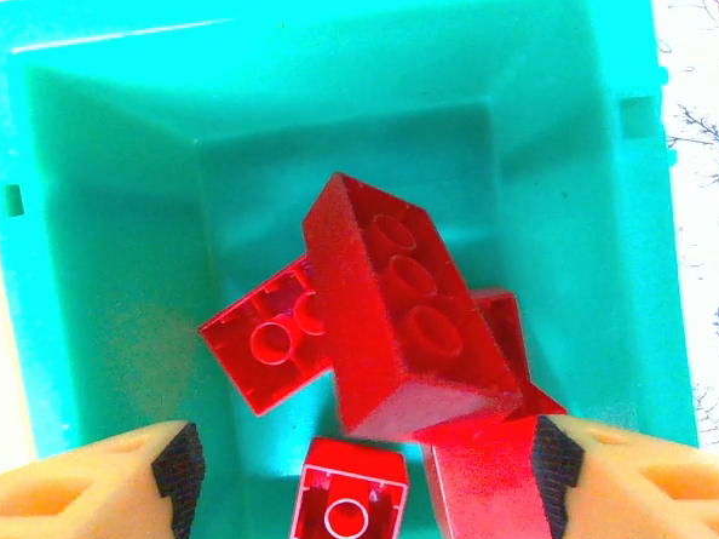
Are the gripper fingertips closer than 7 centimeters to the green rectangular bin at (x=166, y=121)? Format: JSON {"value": false}
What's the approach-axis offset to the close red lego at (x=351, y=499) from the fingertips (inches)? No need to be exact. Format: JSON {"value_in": 1}
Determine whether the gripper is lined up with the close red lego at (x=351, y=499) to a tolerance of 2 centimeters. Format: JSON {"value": false}
